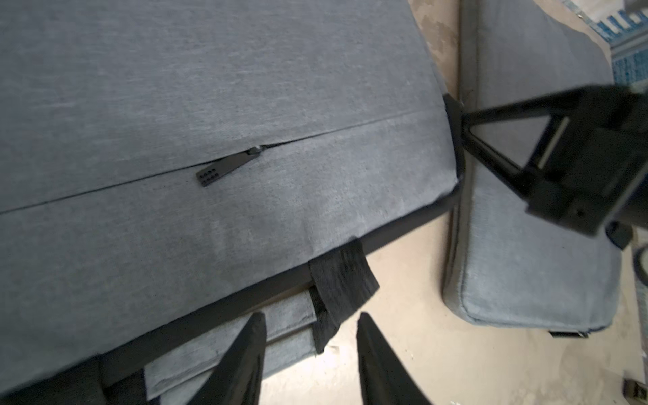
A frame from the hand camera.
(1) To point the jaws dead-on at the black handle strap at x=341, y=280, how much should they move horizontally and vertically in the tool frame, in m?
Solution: 0.017 metres to the right, 0.025 metres down
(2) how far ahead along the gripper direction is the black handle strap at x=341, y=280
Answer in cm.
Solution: 4.7 centimetres
